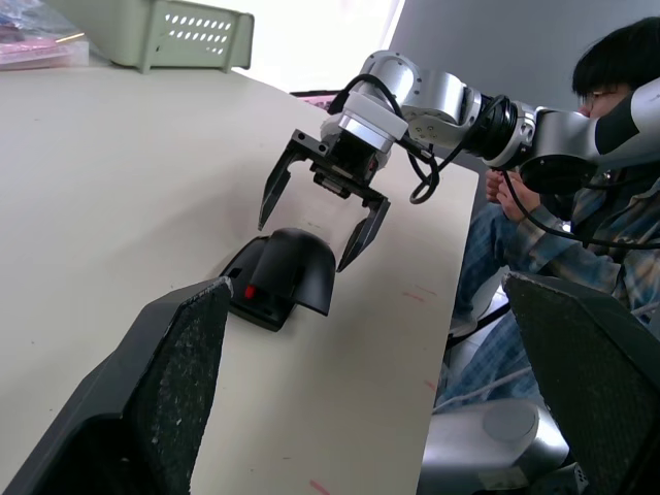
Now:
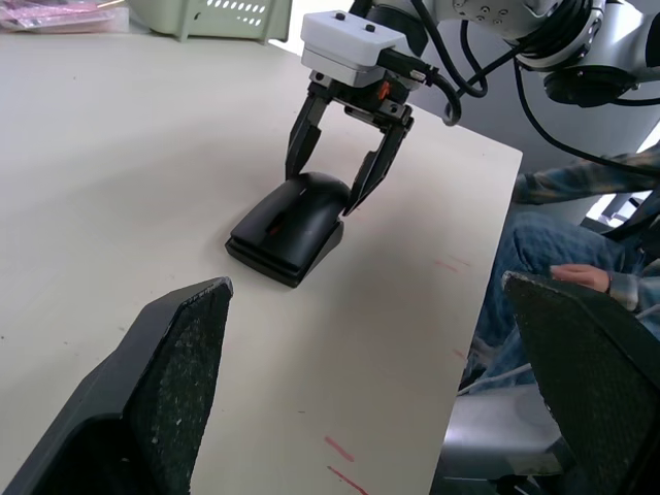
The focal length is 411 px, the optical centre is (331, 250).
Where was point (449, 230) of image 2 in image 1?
[414, 259]
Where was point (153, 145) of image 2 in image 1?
[123, 189]
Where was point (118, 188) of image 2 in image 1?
[91, 237]
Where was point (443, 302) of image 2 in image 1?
[413, 334]
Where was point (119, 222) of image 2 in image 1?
[94, 274]
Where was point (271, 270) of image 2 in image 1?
[249, 316]
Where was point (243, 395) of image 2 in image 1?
[231, 447]
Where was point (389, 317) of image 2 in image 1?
[363, 353]
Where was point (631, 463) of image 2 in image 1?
on the gripper
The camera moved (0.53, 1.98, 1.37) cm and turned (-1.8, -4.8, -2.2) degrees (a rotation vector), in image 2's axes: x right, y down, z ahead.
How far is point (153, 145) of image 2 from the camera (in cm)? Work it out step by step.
Same point in image 1: (123, 189)
Lens distortion: small
Corrected for the turn = (123, 189) rotated by (1.8, 4.8, 2.2) degrees = (166, 171)
Disparity in y = 171 − 145 = 26 px
Pixels from centre = 171 − 250 = -79 px
Depth = (focal length × move down − pixels from centre × move ahead) / disparity = (411 × 1.98 − (-79) × 1.37) / 26 = (813.78 − (-108.23)) / 26 = 922.01 / 26 = 35.5 cm
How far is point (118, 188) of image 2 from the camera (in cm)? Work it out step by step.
Same point in image 1: (91, 237)
Lens distortion: small
Corrected for the turn = (91, 237) rotated by (1.8, 4.8, 2.2) degrees = (136, 217)
Disparity in y = 217 − 188 = 29 px
Pixels from centre = 217 − 250 = -33 px
Depth = (focal length × move down − pixels from centre × move ahead) / disparity = (411 × 1.98 − (-33) × 1.37) / 29 = (813.78 − (-45.21)) / 29 = 858.99 / 29 = 29.6 cm
